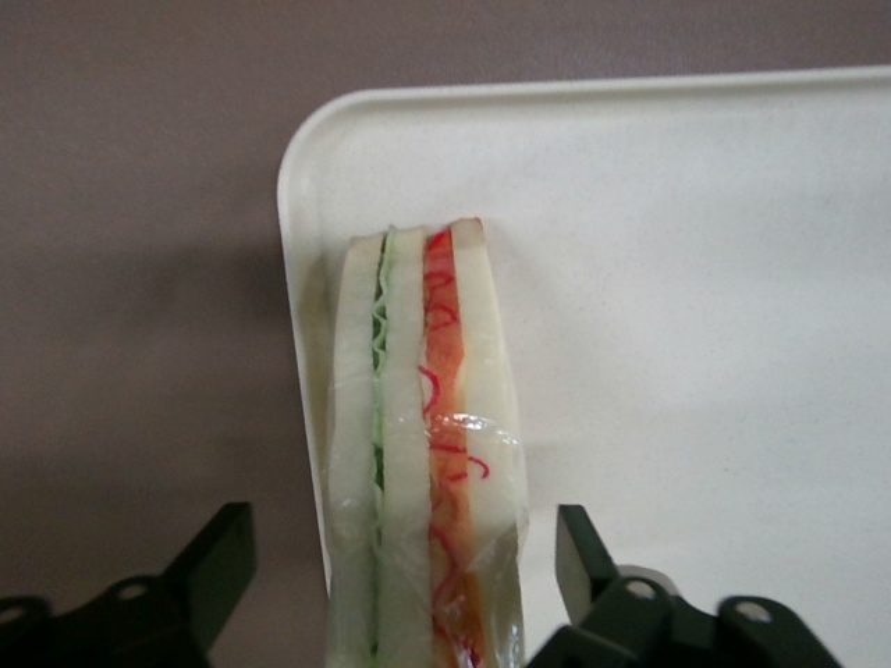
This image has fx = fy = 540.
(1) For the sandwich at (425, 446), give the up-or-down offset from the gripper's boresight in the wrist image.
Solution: 3.0 centimetres up.
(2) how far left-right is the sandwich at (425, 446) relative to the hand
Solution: 0.6 centimetres right.
